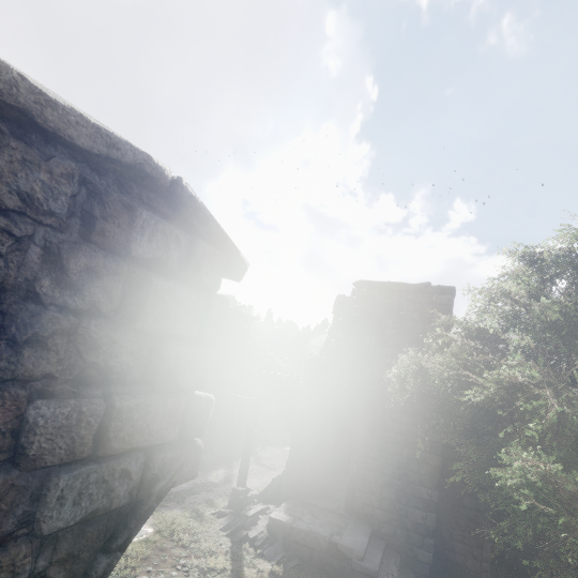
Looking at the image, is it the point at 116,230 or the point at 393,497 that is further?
the point at 393,497

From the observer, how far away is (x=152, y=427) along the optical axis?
253 cm

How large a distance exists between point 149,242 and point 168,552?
11.8 m

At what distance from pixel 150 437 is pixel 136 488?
1.16 feet

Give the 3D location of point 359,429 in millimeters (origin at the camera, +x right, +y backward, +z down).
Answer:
(2905, -14218, 5877)

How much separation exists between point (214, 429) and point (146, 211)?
28250mm

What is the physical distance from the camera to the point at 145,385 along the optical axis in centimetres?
250

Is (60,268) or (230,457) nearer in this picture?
(60,268)

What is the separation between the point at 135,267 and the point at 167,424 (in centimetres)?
126

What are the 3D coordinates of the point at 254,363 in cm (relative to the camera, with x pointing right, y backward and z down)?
(-372, -3606, 789)

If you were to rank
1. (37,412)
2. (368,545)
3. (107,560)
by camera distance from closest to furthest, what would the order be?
(37,412), (107,560), (368,545)

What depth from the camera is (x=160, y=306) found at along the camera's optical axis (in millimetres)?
2517

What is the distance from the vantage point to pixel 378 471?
13.6 m

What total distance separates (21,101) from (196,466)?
2.88 meters

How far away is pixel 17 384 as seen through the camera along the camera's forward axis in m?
1.78

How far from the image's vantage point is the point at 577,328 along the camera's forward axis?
758 centimetres

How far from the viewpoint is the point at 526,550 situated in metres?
14.7

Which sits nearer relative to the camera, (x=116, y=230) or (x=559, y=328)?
(x=116, y=230)

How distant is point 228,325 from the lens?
105 ft

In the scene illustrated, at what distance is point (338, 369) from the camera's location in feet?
49.6

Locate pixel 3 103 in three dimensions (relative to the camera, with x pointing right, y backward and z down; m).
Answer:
(-1.35, -1.63, -0.88)

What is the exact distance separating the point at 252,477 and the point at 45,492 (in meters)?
19.9

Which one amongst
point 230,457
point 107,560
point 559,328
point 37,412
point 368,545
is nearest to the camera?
point 37,412
